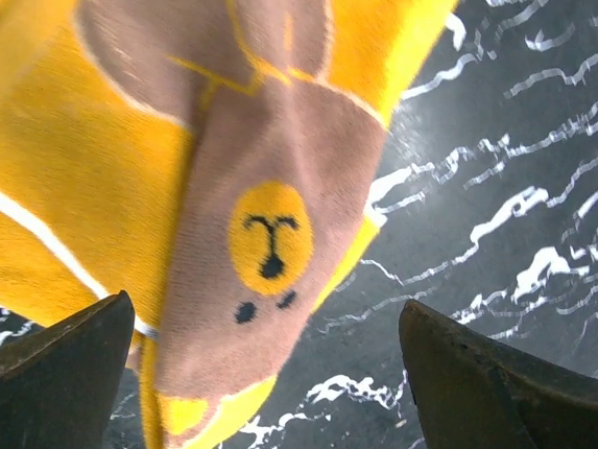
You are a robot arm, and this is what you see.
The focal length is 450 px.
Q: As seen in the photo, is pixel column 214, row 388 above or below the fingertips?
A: Below.
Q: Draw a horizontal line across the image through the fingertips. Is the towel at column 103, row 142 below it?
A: No.
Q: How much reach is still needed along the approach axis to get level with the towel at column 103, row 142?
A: 2.0 in.
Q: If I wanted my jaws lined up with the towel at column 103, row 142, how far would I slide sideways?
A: Left 2.3 in.
